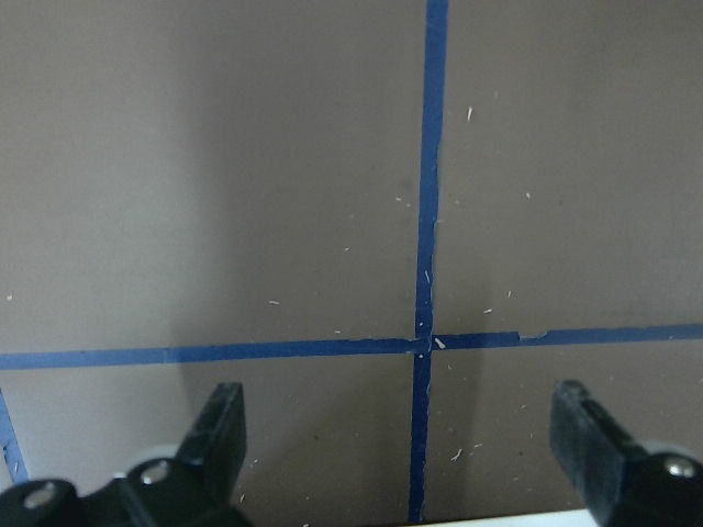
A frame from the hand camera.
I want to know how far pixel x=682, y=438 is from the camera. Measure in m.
approx. 0.324 m

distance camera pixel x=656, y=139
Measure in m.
approx. 0.256 m

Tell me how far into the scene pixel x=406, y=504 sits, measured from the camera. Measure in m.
approx. 0.330 m

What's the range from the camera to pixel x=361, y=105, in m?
approx. 0.242 m

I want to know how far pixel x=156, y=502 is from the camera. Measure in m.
approx. 0.088 m

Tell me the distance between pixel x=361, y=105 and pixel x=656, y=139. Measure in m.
approx. 0.148 m

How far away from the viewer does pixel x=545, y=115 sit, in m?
approx. 0.249 m

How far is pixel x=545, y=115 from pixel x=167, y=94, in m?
approx. 0.179 m

